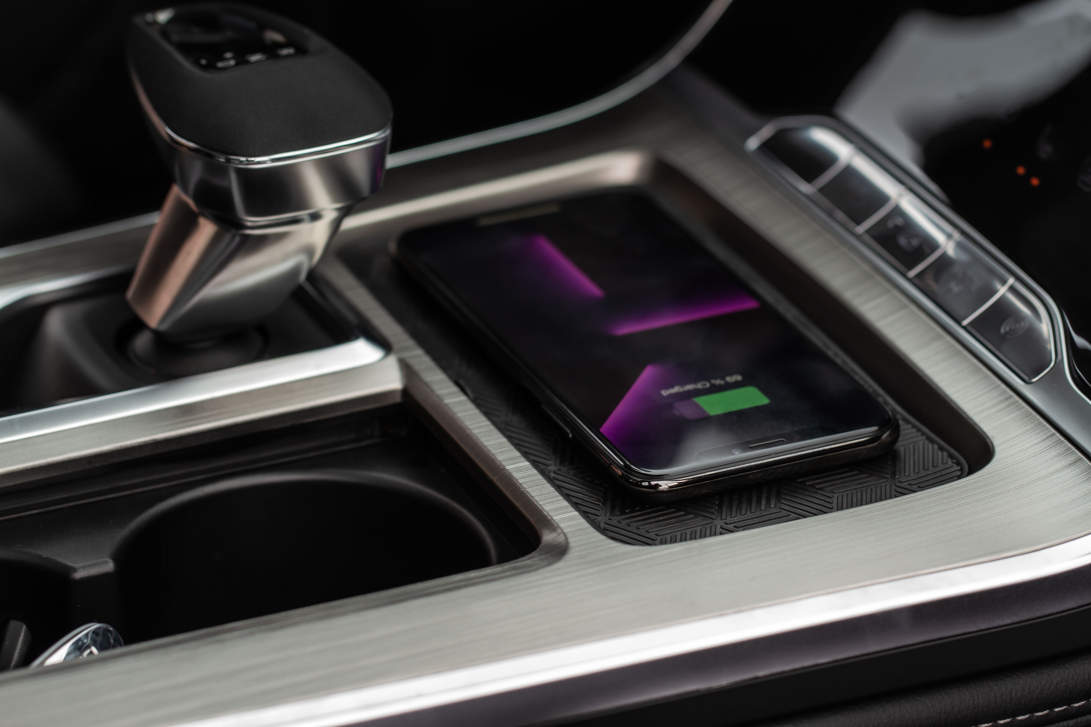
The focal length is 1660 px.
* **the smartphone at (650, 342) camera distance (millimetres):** 424
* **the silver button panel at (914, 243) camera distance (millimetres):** 452
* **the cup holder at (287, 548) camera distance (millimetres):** 415
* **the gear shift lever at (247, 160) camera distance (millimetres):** 370
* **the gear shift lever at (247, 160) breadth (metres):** 0.054
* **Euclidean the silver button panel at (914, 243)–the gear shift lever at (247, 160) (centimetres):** 18.7
